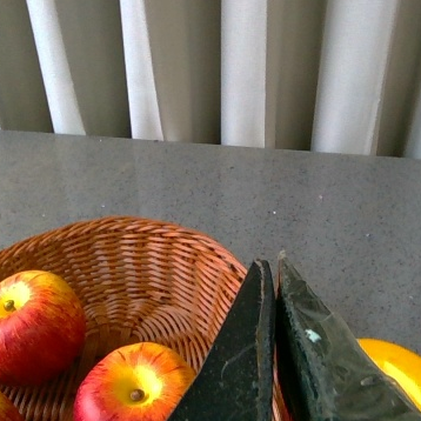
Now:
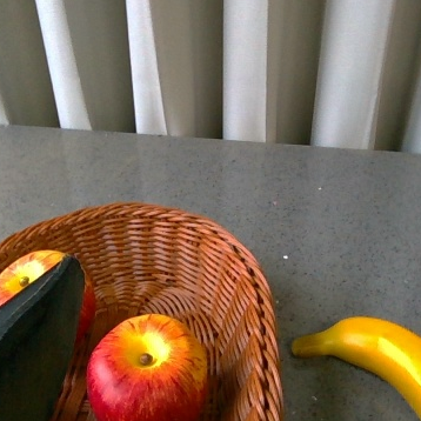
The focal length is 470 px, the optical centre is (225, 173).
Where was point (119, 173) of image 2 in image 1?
[113, 181]
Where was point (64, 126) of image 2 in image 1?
[57, 131]
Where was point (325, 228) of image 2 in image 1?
[326, 240]
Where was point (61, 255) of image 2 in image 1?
[49, 276]
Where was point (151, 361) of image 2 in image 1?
[142, 397]
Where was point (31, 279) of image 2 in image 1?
[16, 303]
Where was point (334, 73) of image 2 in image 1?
[335, 77]
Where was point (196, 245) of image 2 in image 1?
[192, 262]
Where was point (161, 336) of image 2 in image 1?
[154, 370]
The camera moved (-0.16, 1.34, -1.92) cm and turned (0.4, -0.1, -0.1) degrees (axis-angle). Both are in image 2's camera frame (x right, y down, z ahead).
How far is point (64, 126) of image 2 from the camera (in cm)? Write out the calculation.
In image 1: (57, 131)
Lens distortion: small
Corrected for the turn = (57, 131) rotated by (-0.4, 0.1, 0.1) degrees = (58, 134)
Disparity in y = 134 - 126 = 8 px, too small to triangulate
Depth by eye ≈ 71.8 cm
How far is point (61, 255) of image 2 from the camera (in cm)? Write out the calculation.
In image 1: (49, 276)
Lens distortion: small
Corrected for the turn = (49, 276) rotated by (-0.4, 0.1, 0.1) degrees = (49, 279)
Disparity in y = 279 - 255 = 24 px
Pixels from centre = 279 - 173 = 106 px
Depth = (focal length × move down - pixels from centre × move ahead) / disparity = (470 × 1.34 - 106 × (-1.92)) / 24 = (629.8 - (-203.52)) / 24 = 833.32 / 24 = 34.7 cm
